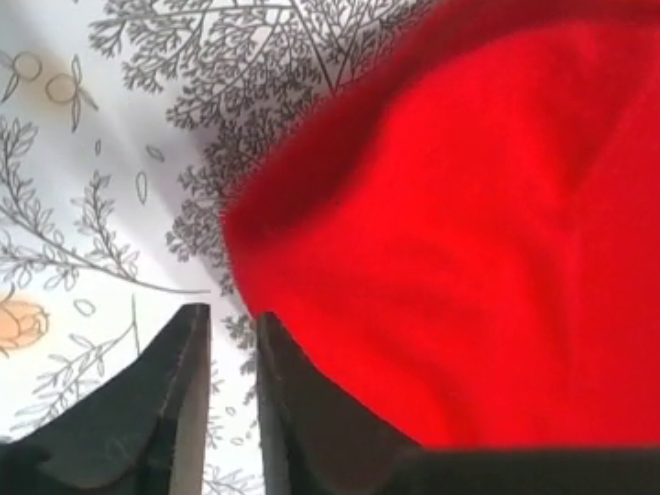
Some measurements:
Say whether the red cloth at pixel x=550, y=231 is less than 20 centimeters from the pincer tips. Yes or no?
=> yes
